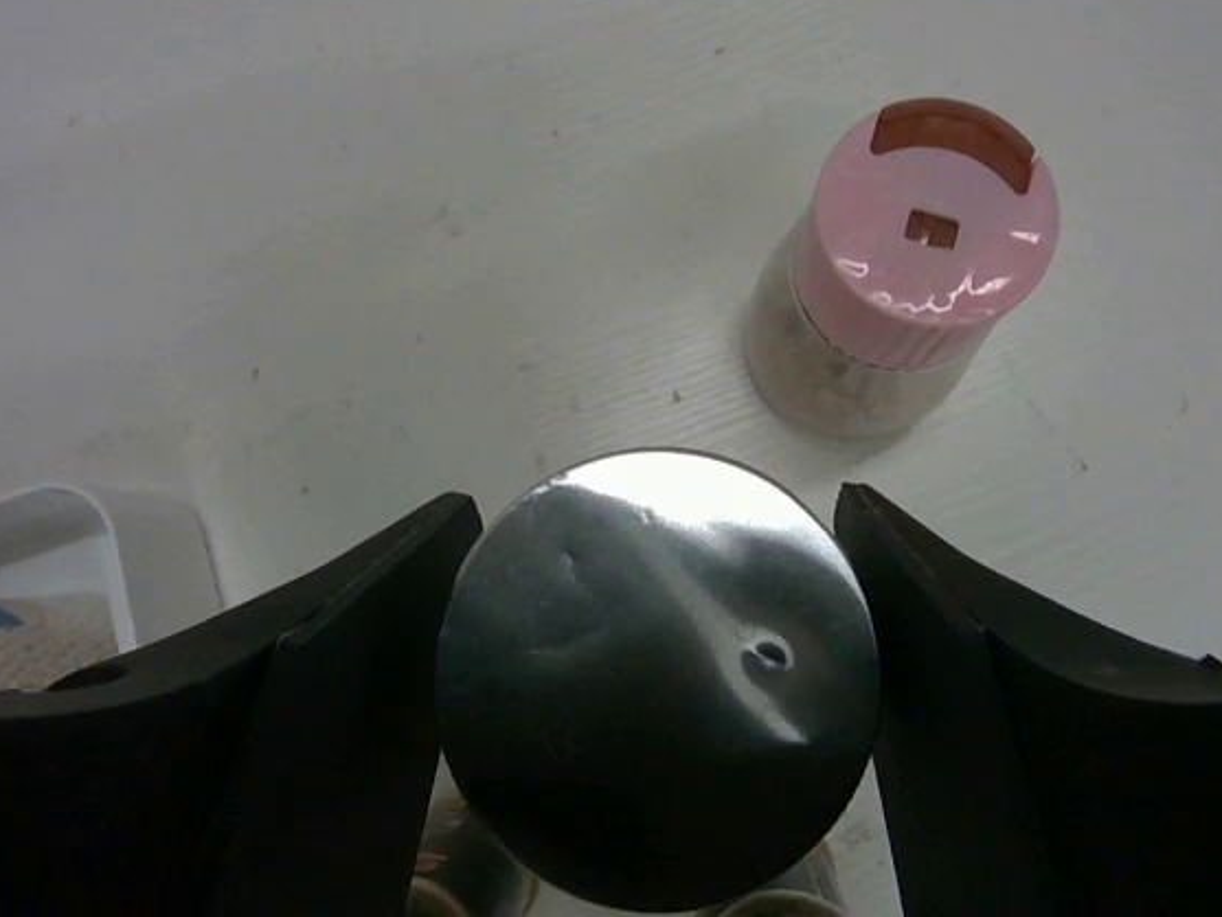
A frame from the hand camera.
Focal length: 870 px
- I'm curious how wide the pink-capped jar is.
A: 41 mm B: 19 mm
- A
